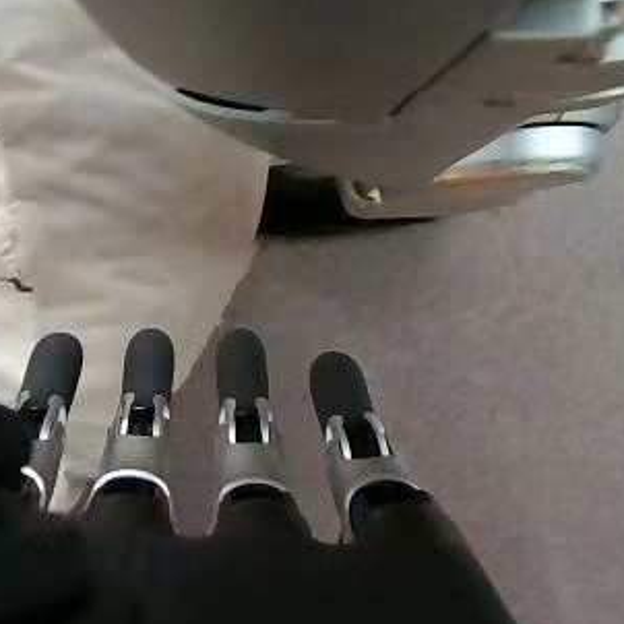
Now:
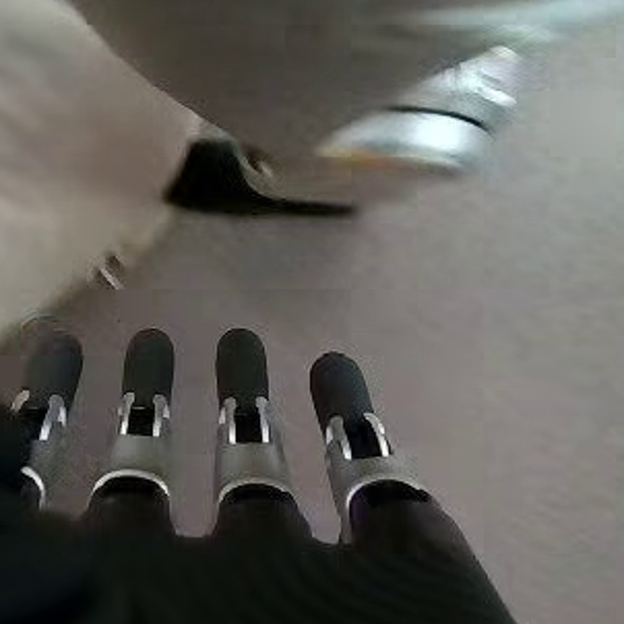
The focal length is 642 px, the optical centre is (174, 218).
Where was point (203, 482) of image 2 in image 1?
hidden
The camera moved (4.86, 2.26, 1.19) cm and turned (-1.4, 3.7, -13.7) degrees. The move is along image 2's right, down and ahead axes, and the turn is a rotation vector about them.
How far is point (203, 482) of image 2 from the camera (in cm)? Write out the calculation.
In image 1: hidden, so can't triangulate
Estimated depth ≈ 67.3 cm
